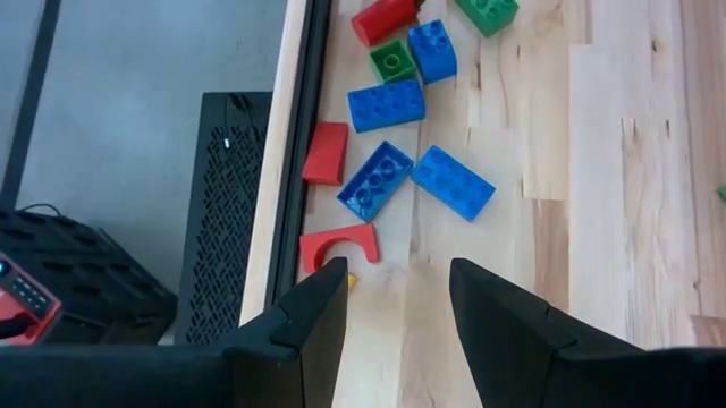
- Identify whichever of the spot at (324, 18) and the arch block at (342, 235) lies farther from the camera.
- The spot at (324, 18)
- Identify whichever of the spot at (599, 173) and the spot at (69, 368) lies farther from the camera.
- The spot at (599, 173)
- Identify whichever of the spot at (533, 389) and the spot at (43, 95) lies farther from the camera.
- The spot at (43, 95)
